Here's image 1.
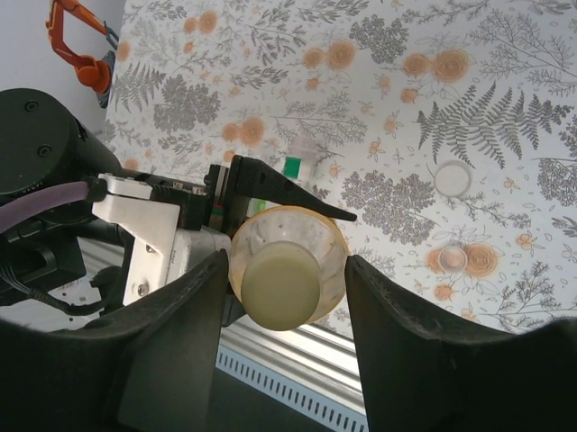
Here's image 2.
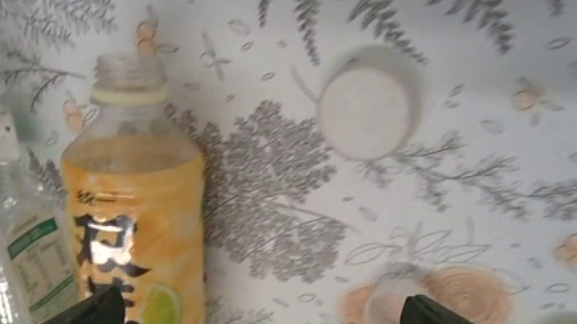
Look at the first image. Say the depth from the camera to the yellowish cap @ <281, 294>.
It's roughly 12.8 centimetres from the lens.
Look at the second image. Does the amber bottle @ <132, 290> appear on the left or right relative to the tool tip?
Looks like left.
